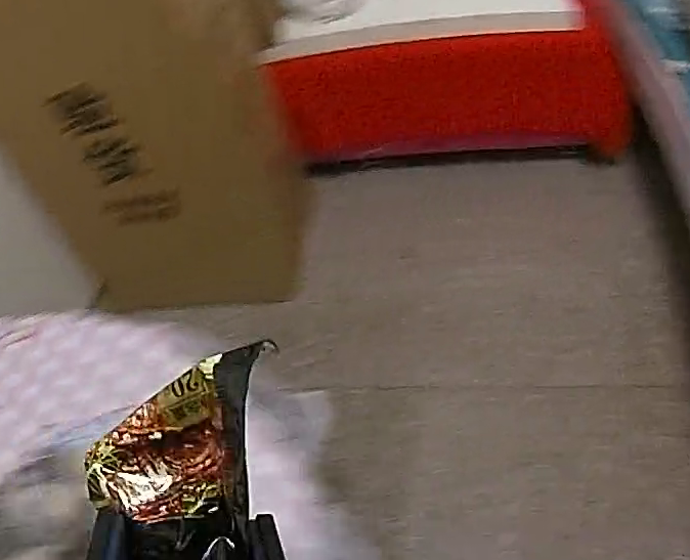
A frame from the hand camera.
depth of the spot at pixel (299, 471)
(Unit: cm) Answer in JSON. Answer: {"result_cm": 34.0}
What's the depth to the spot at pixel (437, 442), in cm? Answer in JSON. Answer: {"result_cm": 109.3}
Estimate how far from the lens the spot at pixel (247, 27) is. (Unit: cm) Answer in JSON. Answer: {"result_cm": 118.2}
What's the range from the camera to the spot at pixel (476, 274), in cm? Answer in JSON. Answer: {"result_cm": 131.7}
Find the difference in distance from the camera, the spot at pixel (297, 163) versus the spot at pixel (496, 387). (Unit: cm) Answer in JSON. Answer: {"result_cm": 30.4}
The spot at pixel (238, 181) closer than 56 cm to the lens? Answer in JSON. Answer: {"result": false}
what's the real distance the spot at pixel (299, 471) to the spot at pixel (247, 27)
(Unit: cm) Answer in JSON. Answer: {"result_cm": 105.1}
